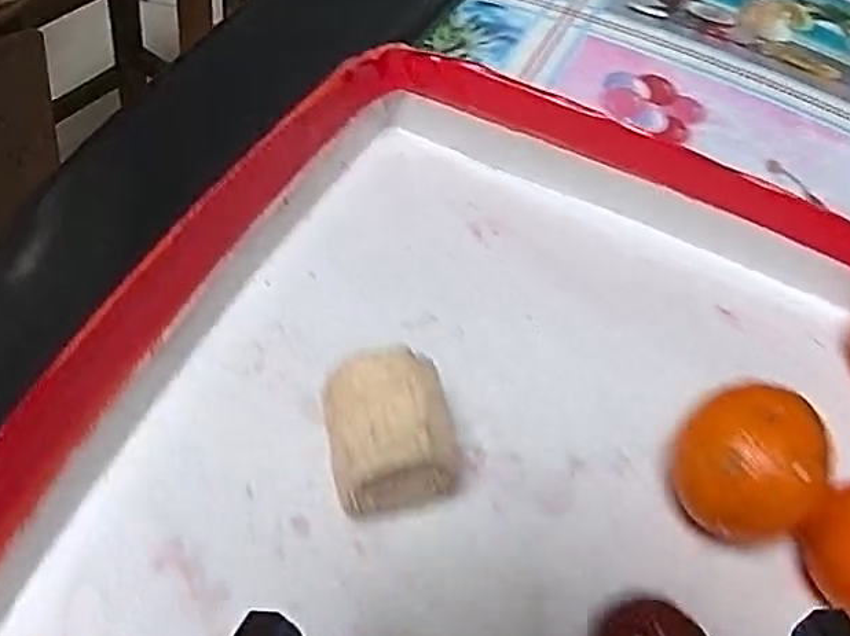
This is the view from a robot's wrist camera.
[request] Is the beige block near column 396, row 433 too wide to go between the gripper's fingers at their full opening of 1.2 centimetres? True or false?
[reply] true
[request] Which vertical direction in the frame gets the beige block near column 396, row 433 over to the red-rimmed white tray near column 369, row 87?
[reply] up
